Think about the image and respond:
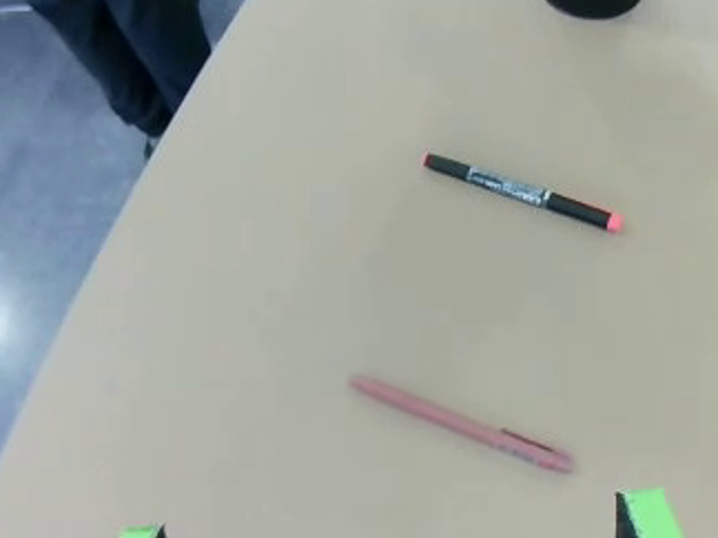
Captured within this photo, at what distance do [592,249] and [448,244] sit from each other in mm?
91

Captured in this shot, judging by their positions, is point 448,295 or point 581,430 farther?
point 448,295

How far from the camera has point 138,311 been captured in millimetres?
536

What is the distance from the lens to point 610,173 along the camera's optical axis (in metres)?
0.503

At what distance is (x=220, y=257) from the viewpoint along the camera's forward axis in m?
0.538

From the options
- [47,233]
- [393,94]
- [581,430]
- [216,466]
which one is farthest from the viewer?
[47,233]

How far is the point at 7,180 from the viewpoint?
72.91 inches

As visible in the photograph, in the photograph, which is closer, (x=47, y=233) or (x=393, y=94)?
(x=393, y=94)

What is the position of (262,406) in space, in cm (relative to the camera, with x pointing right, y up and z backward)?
(-6.0, -8.5, -49.2)

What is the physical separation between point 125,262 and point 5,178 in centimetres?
150.2

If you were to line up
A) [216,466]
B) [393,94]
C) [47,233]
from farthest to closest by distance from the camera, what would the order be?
1. [47,233]
2. [393,94]
3. [216,466]

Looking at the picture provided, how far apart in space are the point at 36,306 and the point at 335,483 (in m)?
1.422

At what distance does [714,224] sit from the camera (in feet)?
1.557

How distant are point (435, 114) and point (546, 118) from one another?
76 millimetres

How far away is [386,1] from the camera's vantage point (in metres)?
0.593

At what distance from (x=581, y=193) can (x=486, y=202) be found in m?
0.062

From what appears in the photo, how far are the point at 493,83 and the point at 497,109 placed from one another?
0.022 metres

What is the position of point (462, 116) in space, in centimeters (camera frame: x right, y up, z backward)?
(7.0, 10.5, -54.2)

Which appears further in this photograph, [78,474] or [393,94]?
[393,94]

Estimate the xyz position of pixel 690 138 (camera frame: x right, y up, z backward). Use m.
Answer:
(0.220, 0.089, -0.500)

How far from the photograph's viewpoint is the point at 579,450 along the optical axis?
0.442 meters

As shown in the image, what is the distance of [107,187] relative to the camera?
1.769 metres

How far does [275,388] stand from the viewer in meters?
0.495
